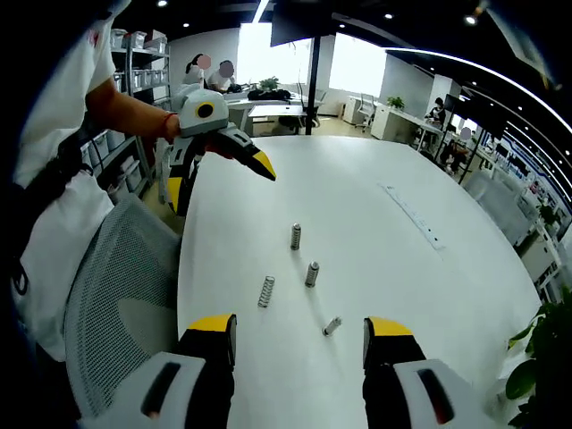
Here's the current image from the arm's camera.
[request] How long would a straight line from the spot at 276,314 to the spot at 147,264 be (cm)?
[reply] 24.4 cm
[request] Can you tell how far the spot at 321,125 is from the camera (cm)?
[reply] 380.2 cm
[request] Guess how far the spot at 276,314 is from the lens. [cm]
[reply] 26.7 cm
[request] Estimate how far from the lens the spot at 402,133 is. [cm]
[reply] 337.1 cm
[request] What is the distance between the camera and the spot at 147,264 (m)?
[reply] 0.258 m
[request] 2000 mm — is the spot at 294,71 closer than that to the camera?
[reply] Nope
